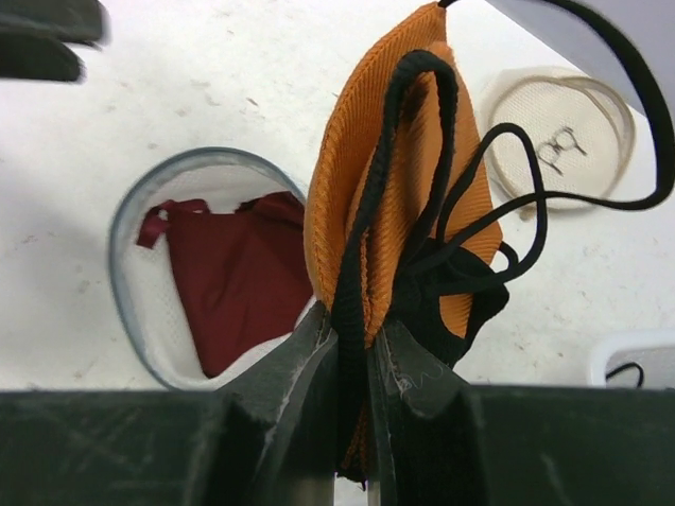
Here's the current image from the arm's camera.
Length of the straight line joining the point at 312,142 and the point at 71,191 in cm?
22.5 centimetres.

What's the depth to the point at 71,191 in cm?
41.4 centimetres.

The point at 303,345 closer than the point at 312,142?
Yes.

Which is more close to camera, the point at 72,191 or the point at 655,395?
The point at 655,395.

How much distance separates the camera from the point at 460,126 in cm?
15.4 centimetres.

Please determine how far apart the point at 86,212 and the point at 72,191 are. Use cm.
2.5 centimetres.

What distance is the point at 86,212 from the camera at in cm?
40.9 centimetres.

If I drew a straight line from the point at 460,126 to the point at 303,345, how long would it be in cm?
9.6 centimetres.

